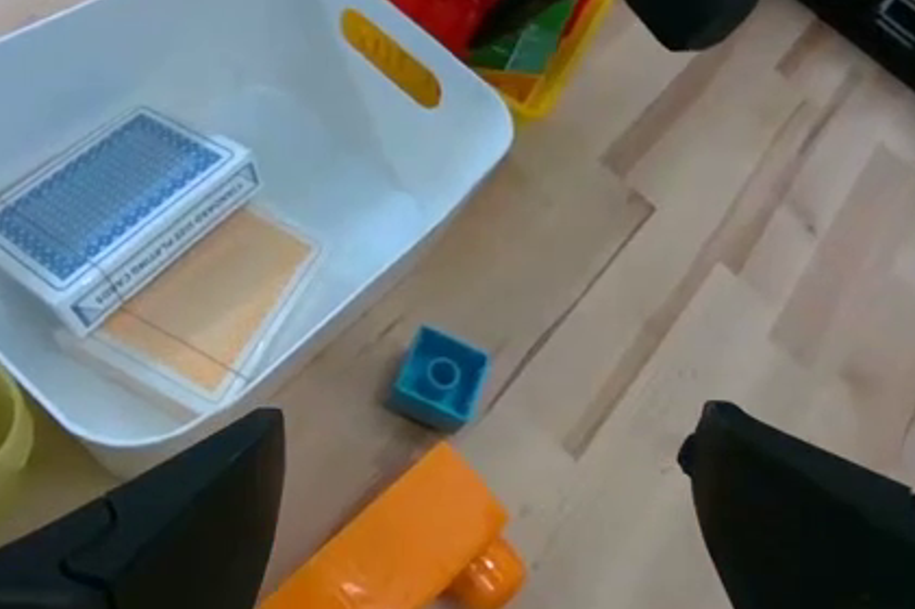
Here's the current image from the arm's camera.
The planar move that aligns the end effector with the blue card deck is 12 centimetres to the left and 0 centimetres up.
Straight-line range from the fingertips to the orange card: 18 centimetres.
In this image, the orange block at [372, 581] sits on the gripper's left.
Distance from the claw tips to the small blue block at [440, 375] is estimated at 18 centimetres.
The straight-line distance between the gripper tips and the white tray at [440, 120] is 21 centimetres.
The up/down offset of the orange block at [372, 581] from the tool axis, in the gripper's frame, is 11 centimetres down.
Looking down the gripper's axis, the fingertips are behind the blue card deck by 15 centimetres.
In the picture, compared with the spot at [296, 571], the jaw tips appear higher.
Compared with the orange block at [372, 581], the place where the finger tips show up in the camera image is higher.
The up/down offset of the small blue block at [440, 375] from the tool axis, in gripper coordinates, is 7 centimetres down.
